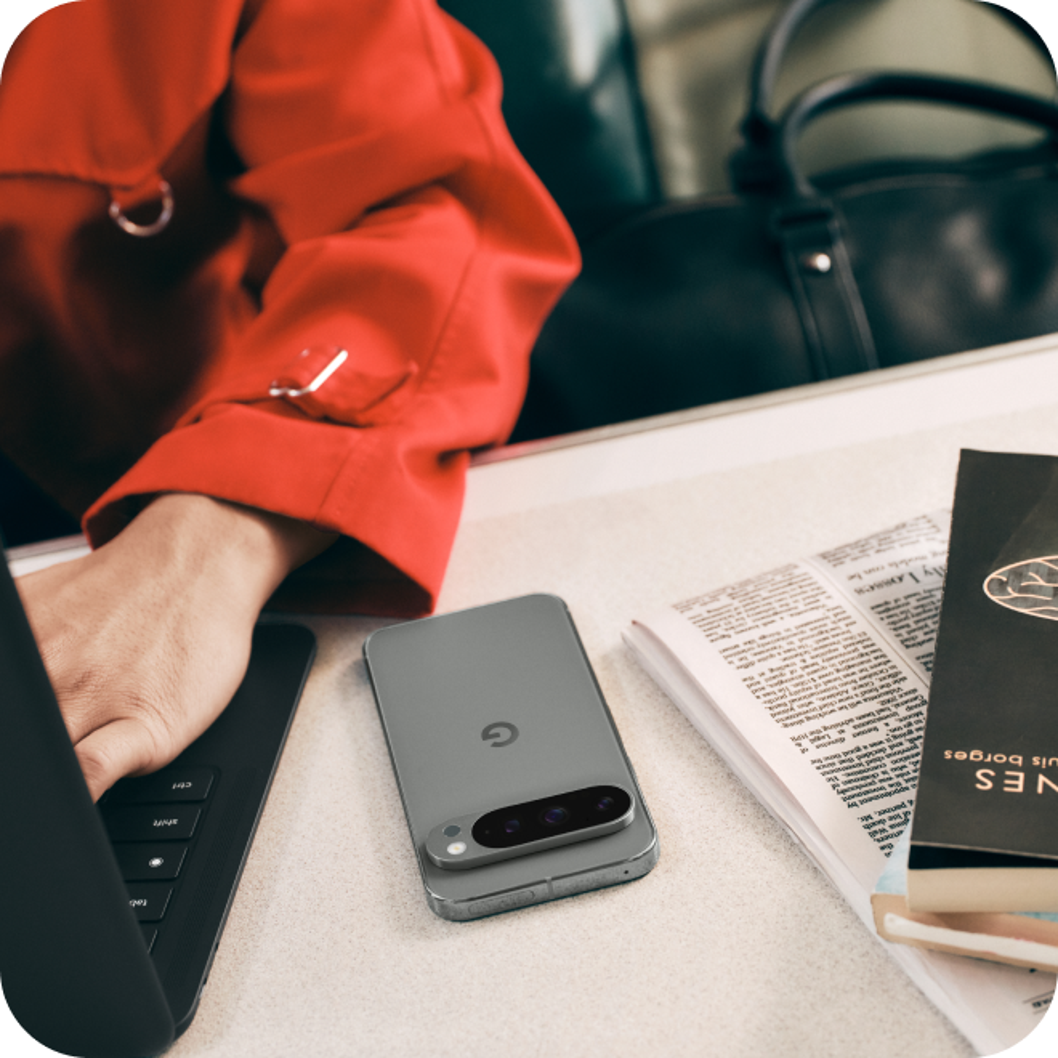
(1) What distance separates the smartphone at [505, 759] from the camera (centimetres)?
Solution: 57.5
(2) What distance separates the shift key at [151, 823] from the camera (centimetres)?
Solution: 57.4
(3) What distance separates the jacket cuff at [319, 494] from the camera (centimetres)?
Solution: 68.5
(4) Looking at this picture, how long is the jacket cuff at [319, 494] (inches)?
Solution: 6.2
